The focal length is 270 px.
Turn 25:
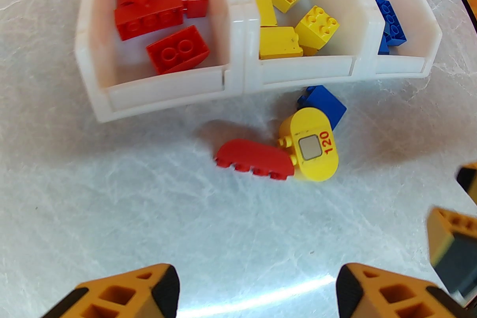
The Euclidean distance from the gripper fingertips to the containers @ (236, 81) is 5.6 inches.
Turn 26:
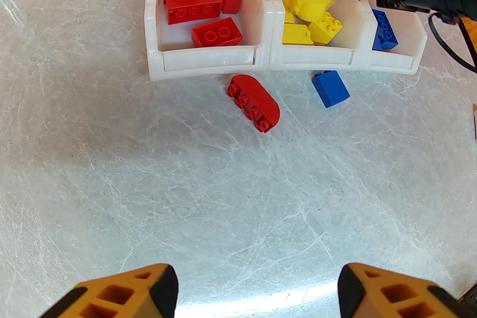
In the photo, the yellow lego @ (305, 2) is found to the right of the gripper.
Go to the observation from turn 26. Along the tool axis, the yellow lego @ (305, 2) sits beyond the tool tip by 9.8 inches.
